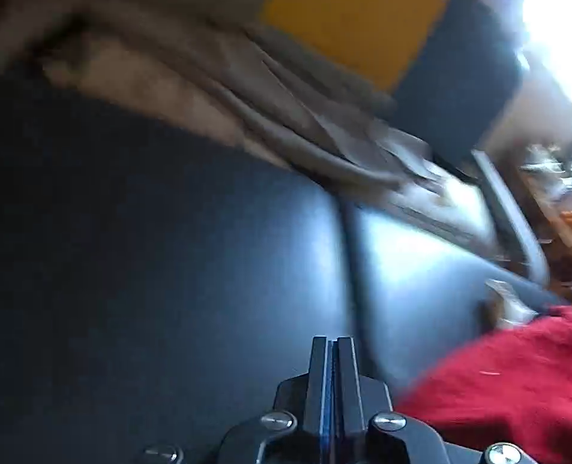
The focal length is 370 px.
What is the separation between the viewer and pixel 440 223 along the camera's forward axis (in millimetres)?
805

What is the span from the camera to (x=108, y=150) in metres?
0.331

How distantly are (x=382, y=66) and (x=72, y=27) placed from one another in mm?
728

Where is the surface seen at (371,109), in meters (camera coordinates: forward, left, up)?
(0.850, -0.202, 0.302)

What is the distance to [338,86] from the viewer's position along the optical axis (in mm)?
757

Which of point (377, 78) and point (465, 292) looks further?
point (377, 78)

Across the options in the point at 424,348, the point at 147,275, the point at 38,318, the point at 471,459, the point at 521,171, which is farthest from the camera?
the point at 521,171

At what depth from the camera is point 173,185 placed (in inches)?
13.51

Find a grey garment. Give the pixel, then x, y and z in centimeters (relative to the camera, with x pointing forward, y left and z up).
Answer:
[293, 113], at (67.1, -1.0, 22.4)

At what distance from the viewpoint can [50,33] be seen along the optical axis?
503 mm

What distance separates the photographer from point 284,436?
0.235 ft

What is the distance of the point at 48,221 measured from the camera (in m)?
0.253

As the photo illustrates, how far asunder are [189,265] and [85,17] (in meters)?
0.649

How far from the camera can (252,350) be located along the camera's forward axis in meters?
0.272

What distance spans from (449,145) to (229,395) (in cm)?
98.2

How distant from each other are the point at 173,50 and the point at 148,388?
1.975ft

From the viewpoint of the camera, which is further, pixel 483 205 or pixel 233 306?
pixel 483 205

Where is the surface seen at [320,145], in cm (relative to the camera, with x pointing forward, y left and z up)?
(68.6, -6.3, 16.4)
